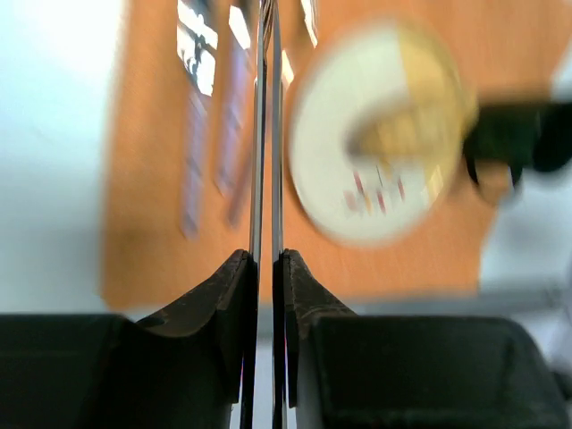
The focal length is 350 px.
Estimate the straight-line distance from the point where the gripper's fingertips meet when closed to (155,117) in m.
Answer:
0.15

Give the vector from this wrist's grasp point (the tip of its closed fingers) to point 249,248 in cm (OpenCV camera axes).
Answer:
(-2.1, 1.1, 16.6)

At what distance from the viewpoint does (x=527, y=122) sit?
0.32 meters

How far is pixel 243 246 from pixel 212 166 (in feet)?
0.26

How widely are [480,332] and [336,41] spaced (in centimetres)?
29.6

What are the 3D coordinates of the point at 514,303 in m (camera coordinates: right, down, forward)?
(0.396, 0.144, 0.584)

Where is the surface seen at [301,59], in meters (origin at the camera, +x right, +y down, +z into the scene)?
(0.018, -0.126, 0.277)

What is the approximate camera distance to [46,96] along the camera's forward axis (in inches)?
8.60

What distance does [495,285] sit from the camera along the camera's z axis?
1.765 ft

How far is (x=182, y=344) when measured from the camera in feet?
0.14

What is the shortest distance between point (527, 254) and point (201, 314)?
2.062ft

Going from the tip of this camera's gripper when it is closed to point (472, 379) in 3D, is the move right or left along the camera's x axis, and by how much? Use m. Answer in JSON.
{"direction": "right", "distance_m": 0.022}

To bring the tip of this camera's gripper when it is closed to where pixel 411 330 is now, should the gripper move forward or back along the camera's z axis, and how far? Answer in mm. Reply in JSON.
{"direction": "back", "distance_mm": 116}

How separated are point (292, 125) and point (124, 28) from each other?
13.6 centimetres

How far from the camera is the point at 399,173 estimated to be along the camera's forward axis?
1.188 feet

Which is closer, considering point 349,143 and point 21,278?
point 21,278

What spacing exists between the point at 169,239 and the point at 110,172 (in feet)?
0.22

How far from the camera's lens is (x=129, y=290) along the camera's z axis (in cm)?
27.6

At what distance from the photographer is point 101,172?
24.3 centimetres

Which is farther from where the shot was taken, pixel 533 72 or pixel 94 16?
pixel 533 72

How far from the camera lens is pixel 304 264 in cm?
12.3

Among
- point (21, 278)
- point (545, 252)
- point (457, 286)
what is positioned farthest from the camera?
point (545, 252)

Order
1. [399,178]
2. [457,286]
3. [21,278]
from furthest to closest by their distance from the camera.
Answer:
1. [457,286]
2. [399,178]
3. [21,278]

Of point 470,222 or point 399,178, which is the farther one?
point 470,222

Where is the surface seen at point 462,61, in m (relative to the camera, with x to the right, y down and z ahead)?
(0.188, -0.161, 0.357)

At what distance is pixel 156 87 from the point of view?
0.24m
